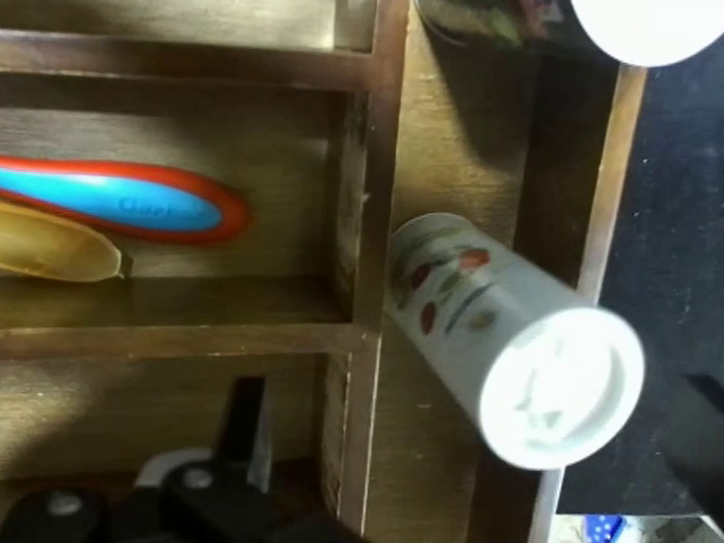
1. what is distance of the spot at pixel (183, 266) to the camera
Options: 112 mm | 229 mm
229 mm
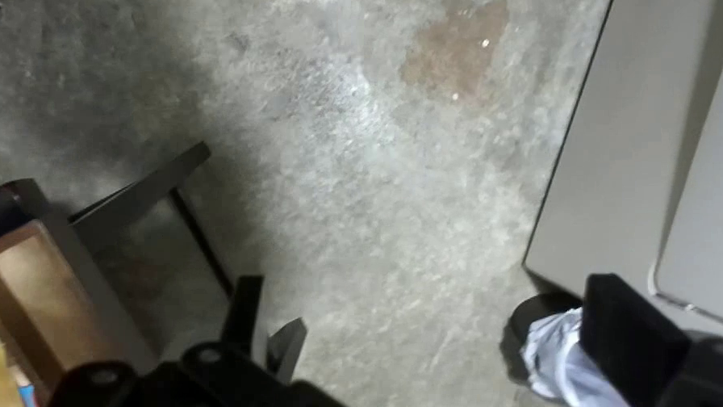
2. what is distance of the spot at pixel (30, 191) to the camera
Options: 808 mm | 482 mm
482 mm
